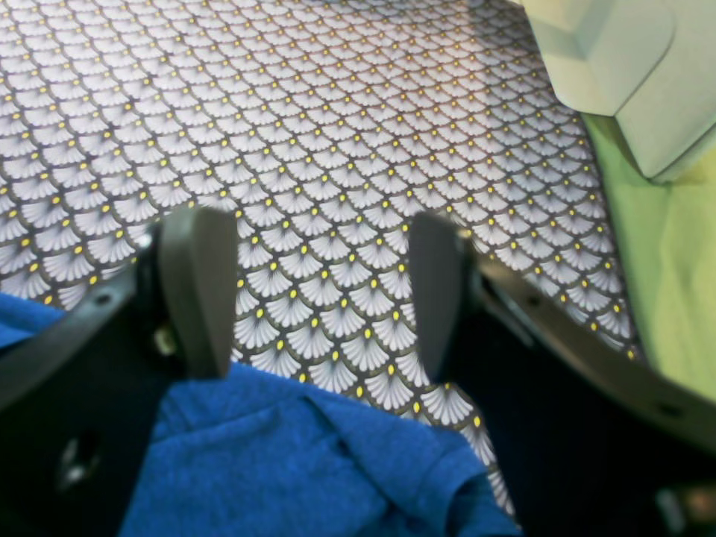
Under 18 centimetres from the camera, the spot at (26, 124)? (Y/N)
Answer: N
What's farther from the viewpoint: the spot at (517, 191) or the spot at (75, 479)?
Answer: The spot at (517, 191), I'd say.
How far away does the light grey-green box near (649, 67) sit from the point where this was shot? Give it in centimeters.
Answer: That's 45.2 centimetres.
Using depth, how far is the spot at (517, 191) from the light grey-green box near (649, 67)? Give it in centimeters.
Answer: Just about 21.5 centimetres.
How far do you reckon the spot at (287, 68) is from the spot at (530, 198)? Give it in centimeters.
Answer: The distance is about 28.1 centimetres.
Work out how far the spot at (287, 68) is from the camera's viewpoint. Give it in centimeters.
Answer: 43.2 centimetres, roughly.
